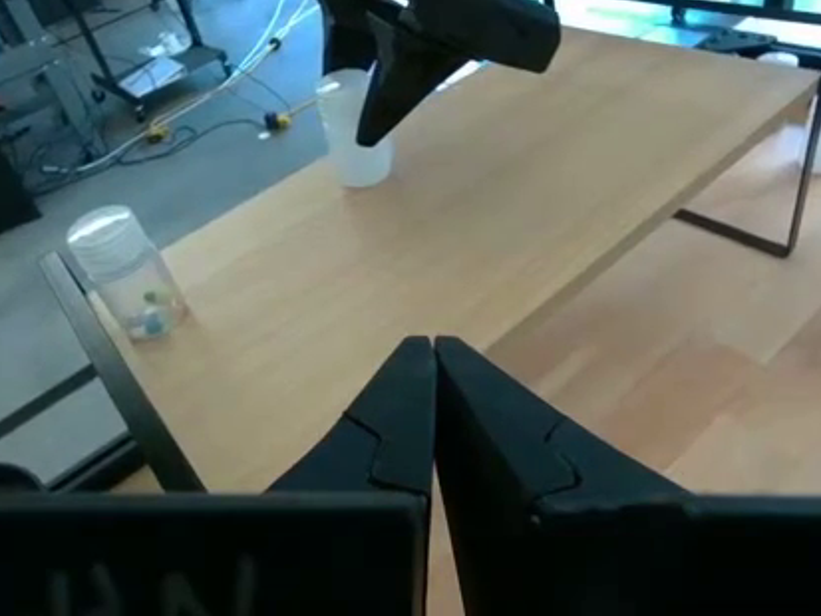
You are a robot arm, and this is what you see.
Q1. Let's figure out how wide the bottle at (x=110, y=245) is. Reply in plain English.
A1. To grasp the bottle at (x=110, y=245), the gripper must open about 3.4 centimeters.

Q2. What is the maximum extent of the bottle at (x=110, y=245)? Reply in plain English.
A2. The longest measurement of the bottle at (x=110, y=245) is around 6.8 centimeters.

